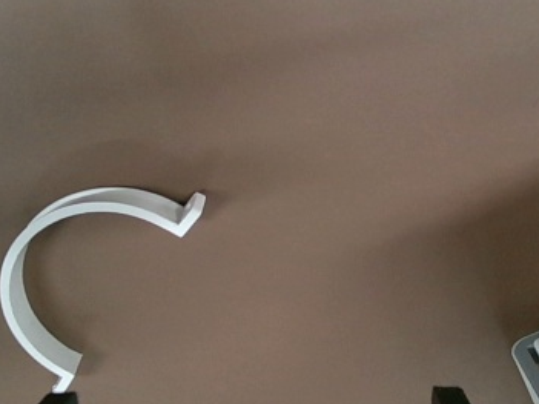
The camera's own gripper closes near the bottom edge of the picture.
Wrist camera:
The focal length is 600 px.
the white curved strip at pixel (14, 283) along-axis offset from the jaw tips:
26.3 cm.
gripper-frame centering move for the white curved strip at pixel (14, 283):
19.5 cm to the left / 3.9 cm down.
